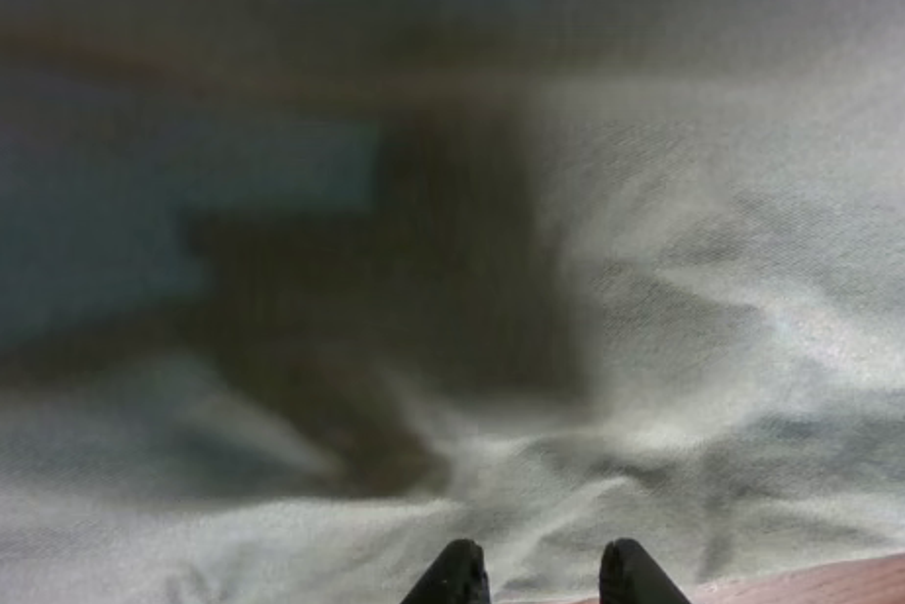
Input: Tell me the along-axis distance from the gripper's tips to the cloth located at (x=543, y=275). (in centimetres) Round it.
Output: Roughly 1 cm.
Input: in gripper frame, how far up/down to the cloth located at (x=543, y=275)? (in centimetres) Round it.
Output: Up: 4 cm.
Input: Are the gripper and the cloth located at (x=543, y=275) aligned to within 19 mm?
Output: no
